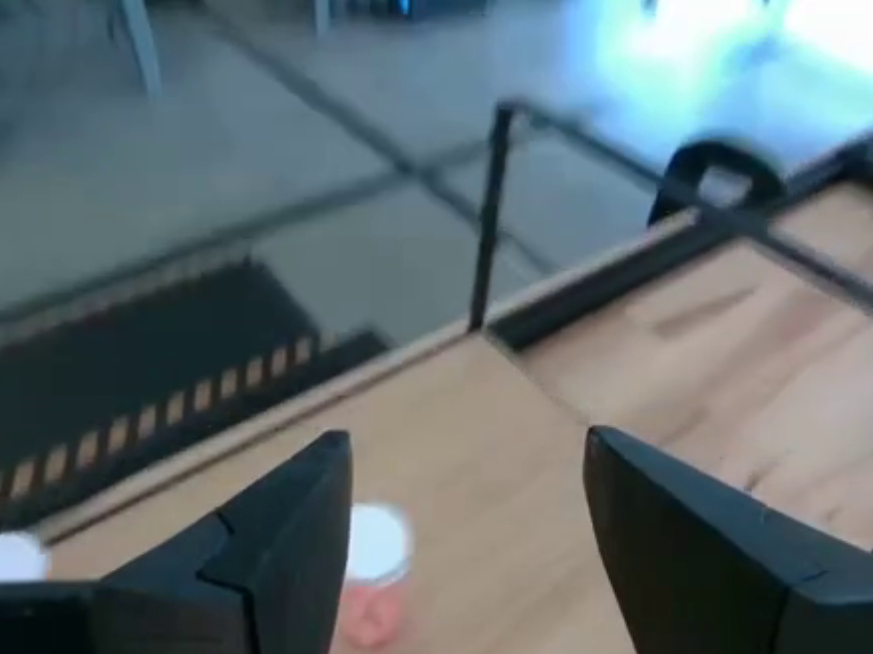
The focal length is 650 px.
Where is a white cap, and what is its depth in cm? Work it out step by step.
Location: (376, 521)
Endpoints: (376, 583), (383, 506)
Size in the image = √((383 - 376)² + (583 - 506)²) = 77 px
True size ≈ 2.6 cm
Distance from the camera = focal length × true size / size in the image = 650 × 2.6 / 77 = 21.9 cm
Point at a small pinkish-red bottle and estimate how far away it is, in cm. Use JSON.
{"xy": [372, 601], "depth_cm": 21.3}
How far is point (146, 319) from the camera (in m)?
1.67
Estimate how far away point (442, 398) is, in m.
0.33
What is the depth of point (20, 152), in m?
2.26
